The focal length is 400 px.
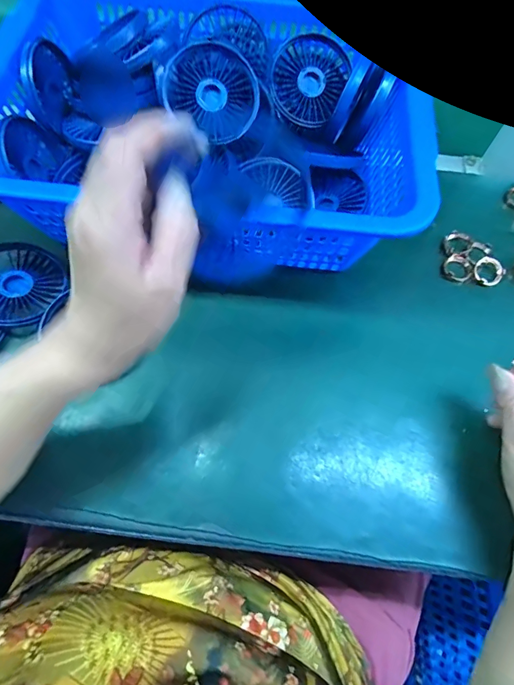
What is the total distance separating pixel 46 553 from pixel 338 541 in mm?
328

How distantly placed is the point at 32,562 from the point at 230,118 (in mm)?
511

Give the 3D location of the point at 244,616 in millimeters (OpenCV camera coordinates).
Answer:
(-10, 212, 312)

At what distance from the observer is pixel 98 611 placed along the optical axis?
0.23 meters

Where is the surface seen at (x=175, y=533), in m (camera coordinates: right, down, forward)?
(-0.062, 0.147, 0.310)

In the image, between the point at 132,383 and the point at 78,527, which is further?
the point at 132,383

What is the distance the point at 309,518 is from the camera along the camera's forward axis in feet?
1.07

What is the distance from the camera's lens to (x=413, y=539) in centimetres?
31.3

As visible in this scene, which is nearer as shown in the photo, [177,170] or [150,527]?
[177,170]

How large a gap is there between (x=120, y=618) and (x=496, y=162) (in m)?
0.55

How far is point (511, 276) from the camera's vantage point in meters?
0.41

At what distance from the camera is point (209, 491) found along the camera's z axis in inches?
12.90

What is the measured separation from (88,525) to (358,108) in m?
0.44

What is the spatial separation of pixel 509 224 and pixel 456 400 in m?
0.22

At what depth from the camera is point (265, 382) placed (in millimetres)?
400

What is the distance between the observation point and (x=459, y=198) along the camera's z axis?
1.569 feet

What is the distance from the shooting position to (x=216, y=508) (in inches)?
12.61

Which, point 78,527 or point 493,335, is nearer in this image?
point 78,527

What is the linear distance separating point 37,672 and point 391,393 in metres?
0.33

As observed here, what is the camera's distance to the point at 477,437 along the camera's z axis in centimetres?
35.5

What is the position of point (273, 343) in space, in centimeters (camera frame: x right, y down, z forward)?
(1.7, 0.1, 41.1)

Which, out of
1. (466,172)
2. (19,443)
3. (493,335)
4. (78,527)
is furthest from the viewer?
(466,172)

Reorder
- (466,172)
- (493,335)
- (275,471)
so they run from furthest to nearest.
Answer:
(466,172)
(493,335)
(275,471)
